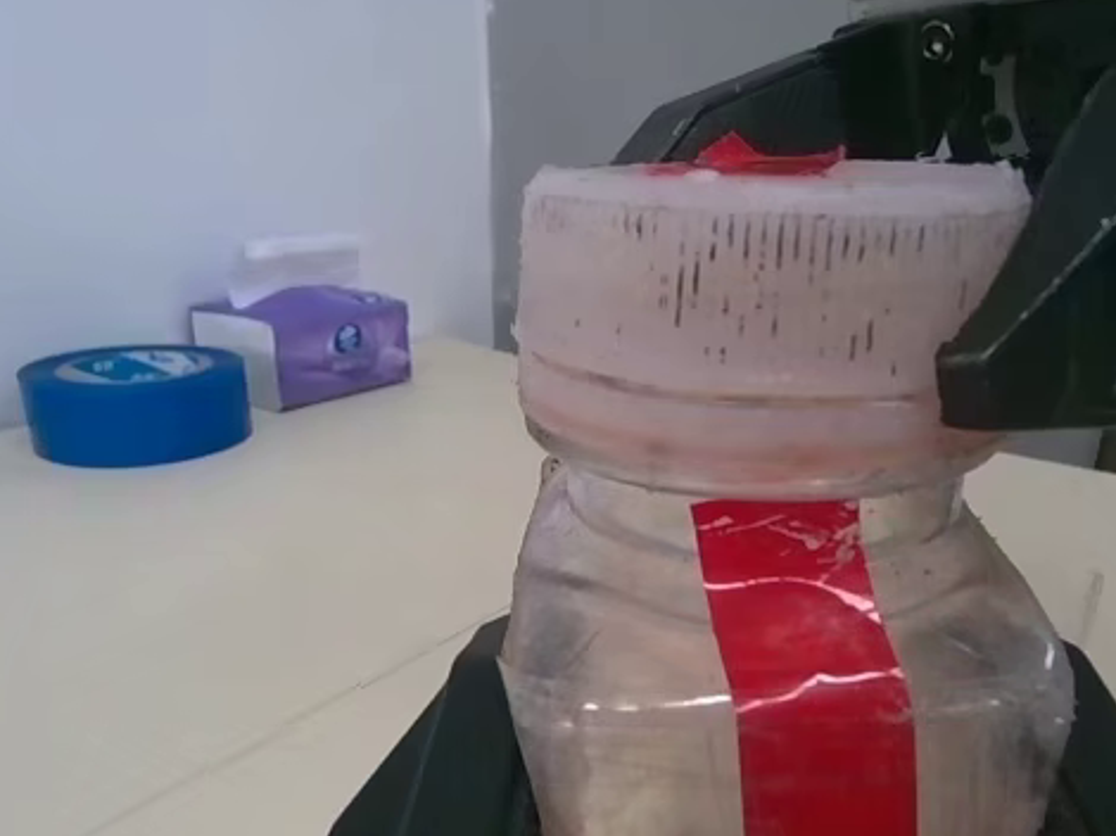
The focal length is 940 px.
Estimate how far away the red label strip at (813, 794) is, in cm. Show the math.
Actual size ≈ 1.1 cm
Opposite edges: (743, 802), (916, 784)
Size in pixels = √((916 - 743)² + (802 - 784)²) = 174 px
Distance = focal length · actual size / size in pixels = 940 · 1.1 / 174 = 5.9 cm
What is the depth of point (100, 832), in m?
0.25
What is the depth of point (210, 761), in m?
0.28
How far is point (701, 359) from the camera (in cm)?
6.1
